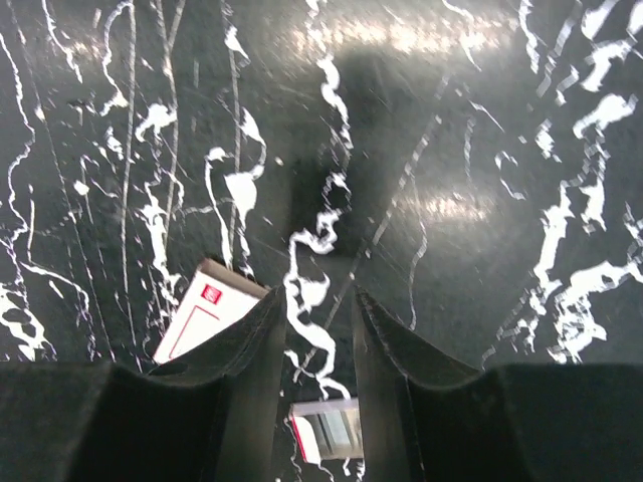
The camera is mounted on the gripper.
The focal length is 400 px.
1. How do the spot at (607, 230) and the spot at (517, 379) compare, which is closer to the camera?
The closer one is the spot at (517, 379).
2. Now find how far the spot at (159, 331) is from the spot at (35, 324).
Around 7.5 centimetres.
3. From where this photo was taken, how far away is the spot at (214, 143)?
I'd say 17.7 centimetres.
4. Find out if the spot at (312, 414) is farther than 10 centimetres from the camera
Yes
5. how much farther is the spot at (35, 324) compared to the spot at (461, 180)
by 5.2 centimetres
